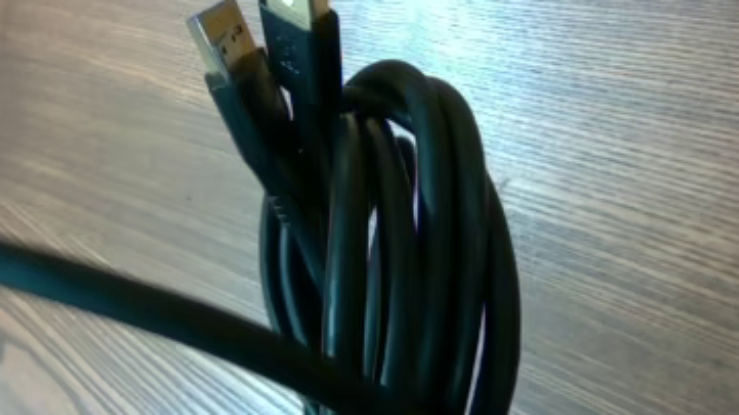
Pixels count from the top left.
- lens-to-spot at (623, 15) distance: 26.2 cm
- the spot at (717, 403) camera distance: 23.6 cm
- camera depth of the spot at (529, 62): 28.3 cm
